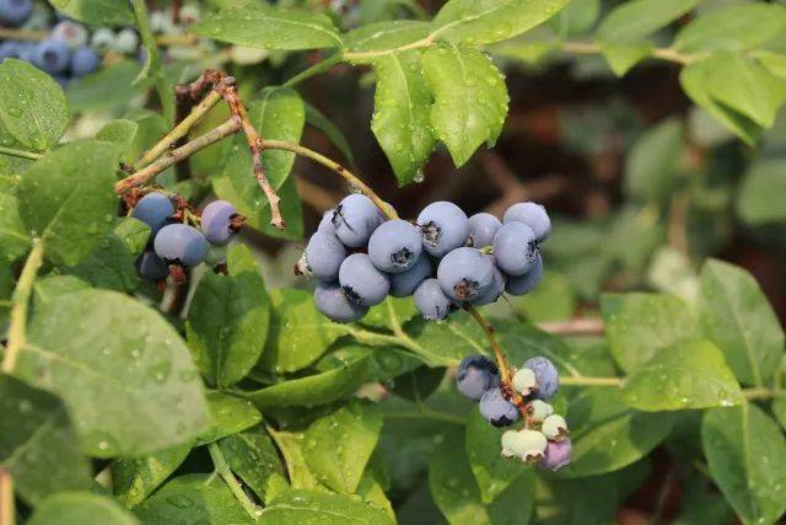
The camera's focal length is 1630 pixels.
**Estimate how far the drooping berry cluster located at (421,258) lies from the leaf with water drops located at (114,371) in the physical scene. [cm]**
The distance is about 10.4 centimeters.

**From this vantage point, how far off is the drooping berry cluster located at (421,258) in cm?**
Its depth is about 45.3 centimeters.

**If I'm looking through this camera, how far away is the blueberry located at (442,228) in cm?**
It's 44.4 centimeters away.

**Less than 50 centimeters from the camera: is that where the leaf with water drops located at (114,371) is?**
Yep

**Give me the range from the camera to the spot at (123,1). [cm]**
Close to 55.0 centimeters.

